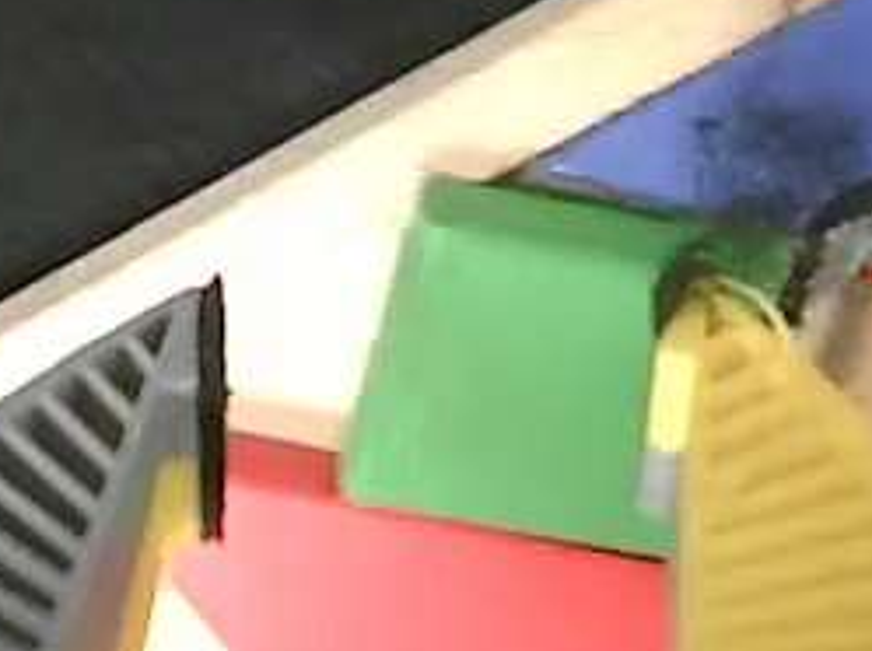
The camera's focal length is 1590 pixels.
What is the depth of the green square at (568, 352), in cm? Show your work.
Real span: about 3.4 cm
Endpoints: (535, 537), (597, 200)
Apparent span = sqrt((597 - 535)^2 + (537 - 200)^2) = 343 px
Distance = focal length * real span / apparent span = 1590 * 3.4 / 343 = 15.8 cm
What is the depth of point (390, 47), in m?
0.145
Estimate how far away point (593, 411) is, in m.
0.147
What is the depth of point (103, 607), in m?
0.098
